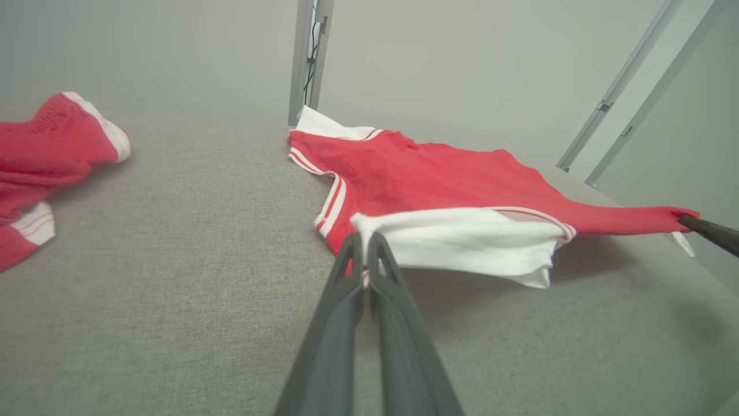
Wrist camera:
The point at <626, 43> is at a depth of 83 centimeters.
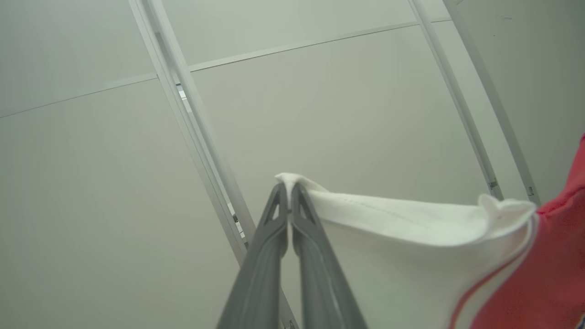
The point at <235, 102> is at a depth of 59 centimeters.
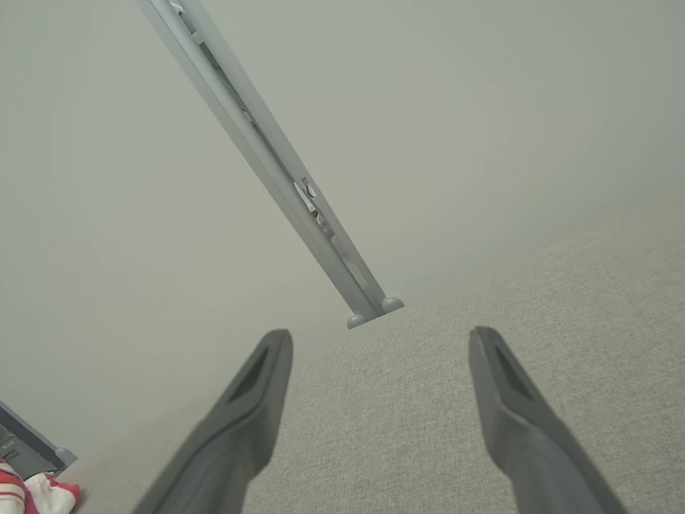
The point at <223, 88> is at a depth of 70 centimeters.
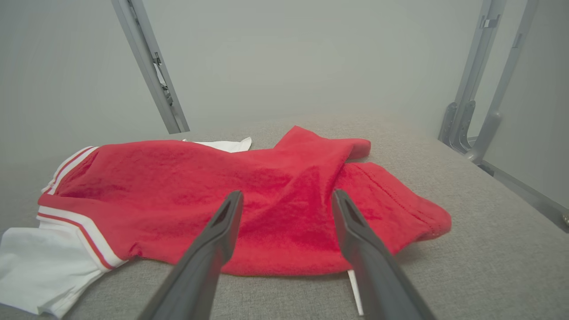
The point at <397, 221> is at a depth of 16 centimeters.
